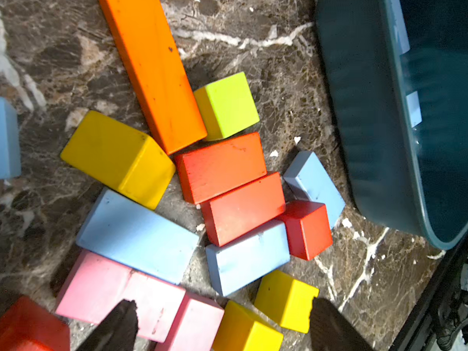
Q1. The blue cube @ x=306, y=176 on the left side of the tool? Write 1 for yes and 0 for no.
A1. 0

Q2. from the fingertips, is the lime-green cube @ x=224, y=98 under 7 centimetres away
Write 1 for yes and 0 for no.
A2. 0

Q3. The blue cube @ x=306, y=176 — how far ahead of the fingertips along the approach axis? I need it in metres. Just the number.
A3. 0.114

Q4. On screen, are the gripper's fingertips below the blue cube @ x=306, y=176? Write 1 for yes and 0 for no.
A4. 1

